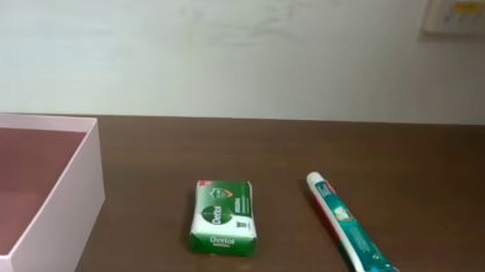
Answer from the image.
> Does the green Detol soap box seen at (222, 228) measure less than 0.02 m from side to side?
no
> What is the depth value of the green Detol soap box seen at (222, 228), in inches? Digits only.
13.6
